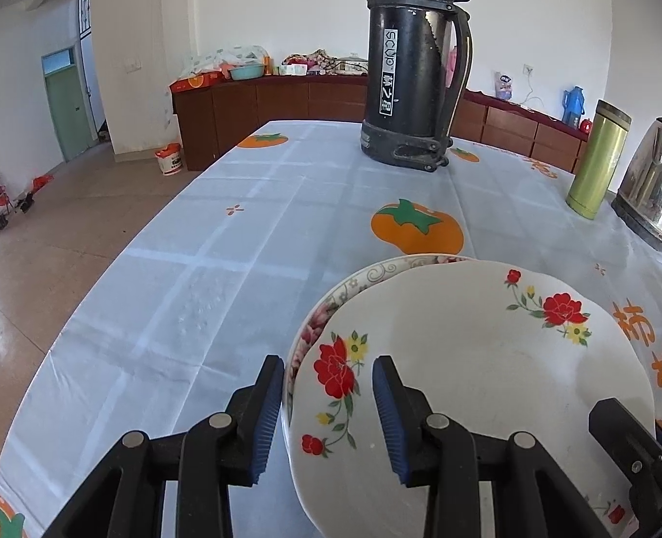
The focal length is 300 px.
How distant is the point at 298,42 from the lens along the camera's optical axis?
75.04 inches

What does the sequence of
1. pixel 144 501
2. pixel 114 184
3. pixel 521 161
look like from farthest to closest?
pixel 114 184 > pixel 521 161 > pixel 144 501

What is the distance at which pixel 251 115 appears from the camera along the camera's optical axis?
2017 mm

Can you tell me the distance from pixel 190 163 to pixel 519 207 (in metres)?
2.74

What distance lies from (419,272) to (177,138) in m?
3.17

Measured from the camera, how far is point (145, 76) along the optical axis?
2179 mm

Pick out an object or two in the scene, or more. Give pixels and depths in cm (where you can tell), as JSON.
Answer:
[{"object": "larger pink-flowered plate", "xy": [372, 276], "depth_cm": 16.2}, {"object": "steel kettle", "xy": [654, 186]}, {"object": "green flask", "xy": [598, 166]}, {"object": "tall black thermos", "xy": [414, 64], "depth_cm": 29.2}]

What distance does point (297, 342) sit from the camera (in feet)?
0.43

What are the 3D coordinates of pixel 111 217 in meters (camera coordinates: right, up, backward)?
(-1.767, 0.449, -1.917)

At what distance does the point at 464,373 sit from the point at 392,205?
19.9 centimetres

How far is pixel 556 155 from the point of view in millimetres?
1608

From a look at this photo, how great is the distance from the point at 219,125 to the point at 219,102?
0.659ft

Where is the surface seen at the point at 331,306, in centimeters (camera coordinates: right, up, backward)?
(0.0, -1.9, -14.8)

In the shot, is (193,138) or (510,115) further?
(193,138)

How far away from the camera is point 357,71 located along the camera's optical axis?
1.82m

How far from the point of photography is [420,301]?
0.16m

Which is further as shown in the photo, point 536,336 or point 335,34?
point 335,34

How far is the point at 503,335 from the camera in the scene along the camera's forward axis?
5.87 inches
